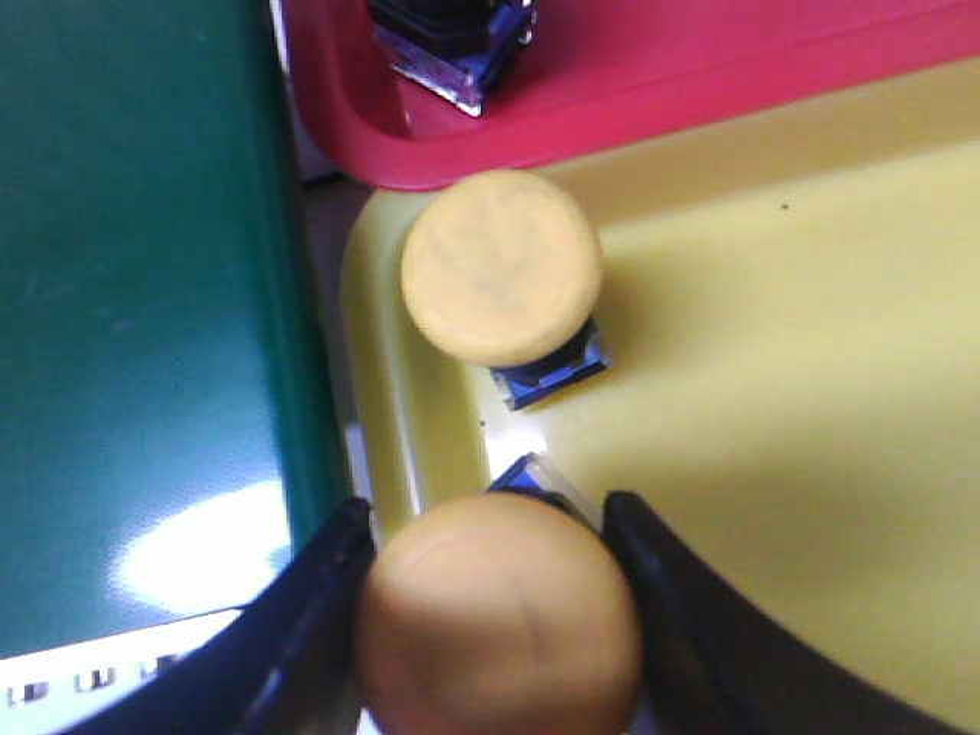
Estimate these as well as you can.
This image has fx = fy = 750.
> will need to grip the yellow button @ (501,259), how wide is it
~3.8 centimeters.
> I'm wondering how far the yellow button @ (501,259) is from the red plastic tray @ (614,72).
~10.9 centimeters.
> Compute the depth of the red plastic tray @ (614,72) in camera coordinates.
~22.3 centimeters.
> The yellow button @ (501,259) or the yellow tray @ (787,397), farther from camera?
The yellow tray.
